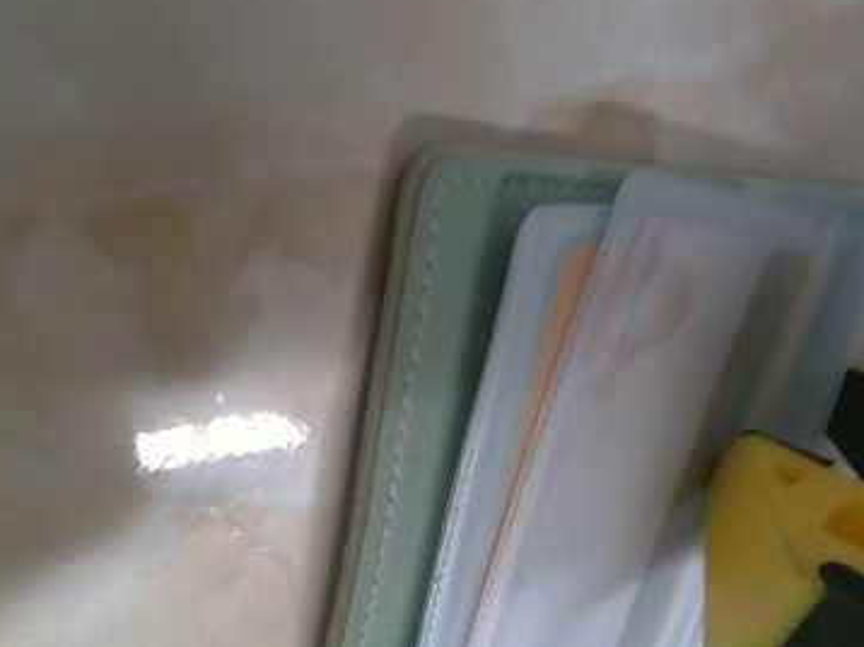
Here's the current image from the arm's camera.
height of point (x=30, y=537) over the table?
approx. 0.0 cm
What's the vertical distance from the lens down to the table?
approx. 8.6 cm
